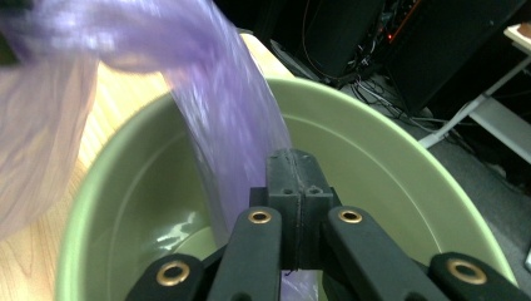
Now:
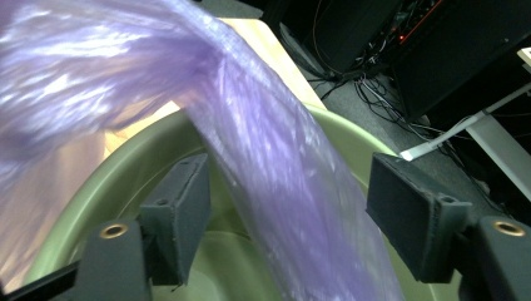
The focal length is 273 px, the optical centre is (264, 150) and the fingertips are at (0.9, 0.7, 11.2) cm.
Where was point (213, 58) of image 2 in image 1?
[214, 53]
